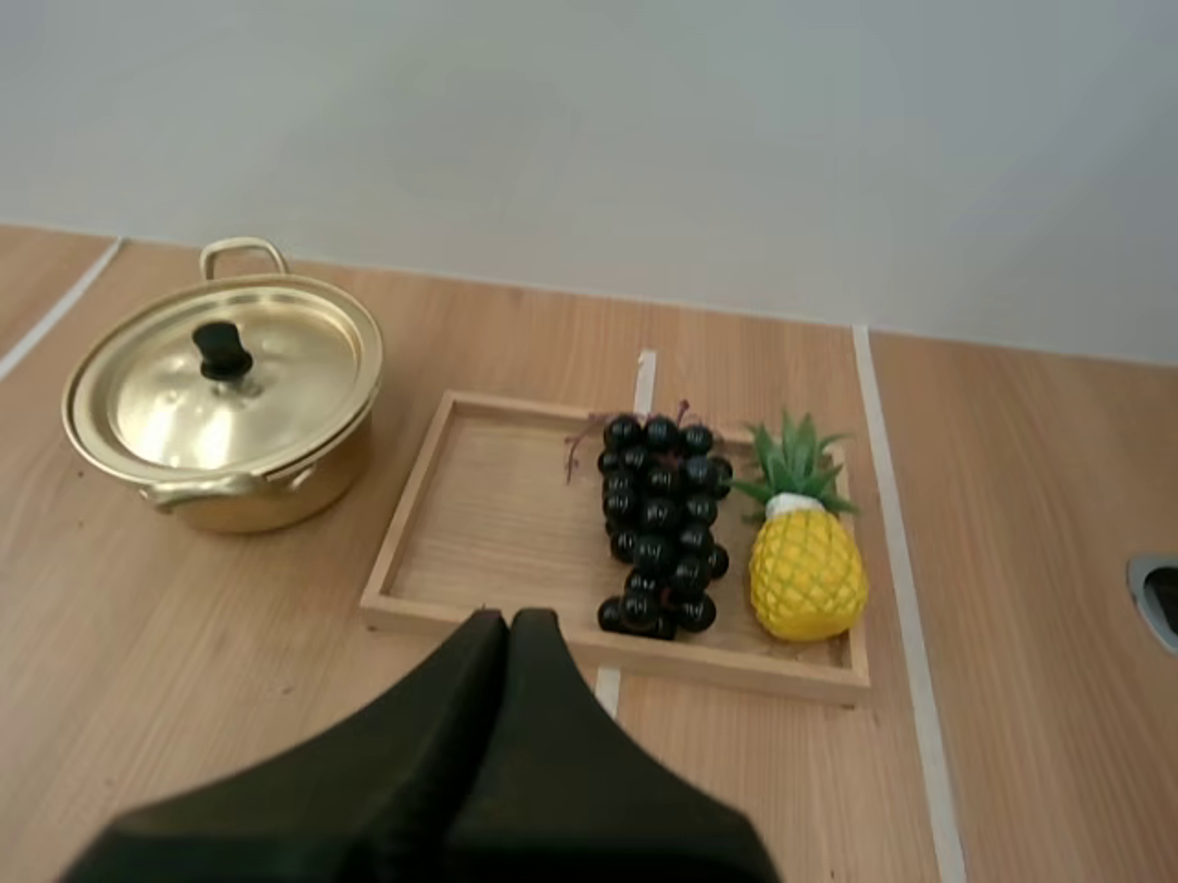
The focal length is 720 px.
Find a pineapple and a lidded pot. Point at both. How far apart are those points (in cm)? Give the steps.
Pineapple: pixel (807, 574), depth ≈ 34.4 cm
Lidded pot: pixel (221, 414), depth ≈ 37.8 cm
Offset across the image ≈ 31.2 cm
Depth offset = 37.8 - 34.4 = 3.4 cm
Total distance = sqrt(offset across the image^2 + depth offset^2) = sqrt(31.2^2 + 3.4^2) = 31.4 cm
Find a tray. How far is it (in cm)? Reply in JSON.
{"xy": [497, 525], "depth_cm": 42.0}
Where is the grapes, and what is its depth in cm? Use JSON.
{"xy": [659, 525], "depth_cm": 37.0}
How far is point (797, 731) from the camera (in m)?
0.358
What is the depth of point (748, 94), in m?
0.442
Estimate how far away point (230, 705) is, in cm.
35.3
